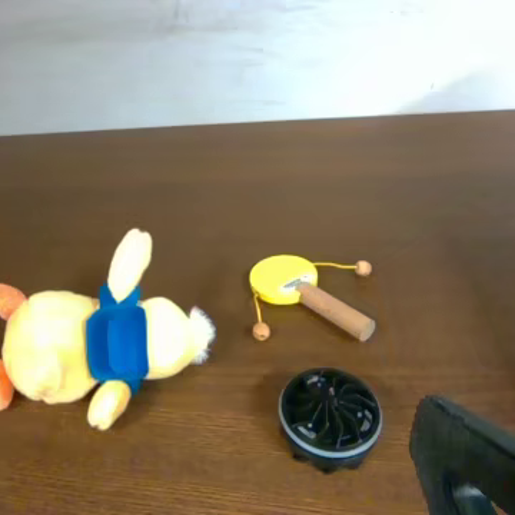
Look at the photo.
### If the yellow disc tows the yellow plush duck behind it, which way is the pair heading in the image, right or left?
right

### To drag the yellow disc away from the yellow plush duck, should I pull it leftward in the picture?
no

